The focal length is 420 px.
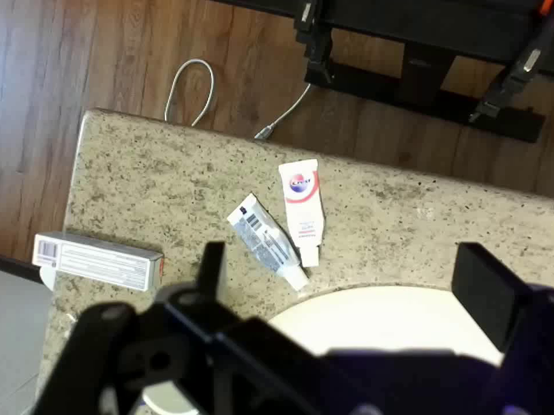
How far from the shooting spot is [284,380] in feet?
0.260

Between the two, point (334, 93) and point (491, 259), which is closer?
point (491, 259)

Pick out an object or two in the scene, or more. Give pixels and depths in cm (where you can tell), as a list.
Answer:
- white tube (302,210): 40.5 cm
- greyer tube (265,237): 41.6 cm
- basin (383,313): 39.7 cm
- wooden floor (53,104): 143.9 cm
- pale cable (212,86)

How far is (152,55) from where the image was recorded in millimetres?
1345

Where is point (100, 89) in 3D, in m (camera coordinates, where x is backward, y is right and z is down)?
(-1.395, -0.592, -0.395)

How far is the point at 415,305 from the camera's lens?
38.9 centimetres

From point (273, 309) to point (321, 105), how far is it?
2.991ft

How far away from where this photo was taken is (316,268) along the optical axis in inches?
16.20

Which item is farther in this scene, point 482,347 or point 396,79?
point 396,79

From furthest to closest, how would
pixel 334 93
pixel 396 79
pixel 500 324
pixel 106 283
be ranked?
pixel 334 93 → pixel 396 79 → pixel 106 283 → pixel 500 324

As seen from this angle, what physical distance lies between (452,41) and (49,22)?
146.8cm

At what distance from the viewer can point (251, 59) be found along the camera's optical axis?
4.168 feet

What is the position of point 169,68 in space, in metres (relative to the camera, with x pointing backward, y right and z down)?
(-1.334, -0.341, -0.443)

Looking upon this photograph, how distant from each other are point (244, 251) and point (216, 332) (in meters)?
0.335

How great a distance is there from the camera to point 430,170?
3.860 feet

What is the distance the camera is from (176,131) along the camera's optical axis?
438mm

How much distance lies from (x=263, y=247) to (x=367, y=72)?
0.878 metres

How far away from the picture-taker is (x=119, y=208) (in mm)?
457
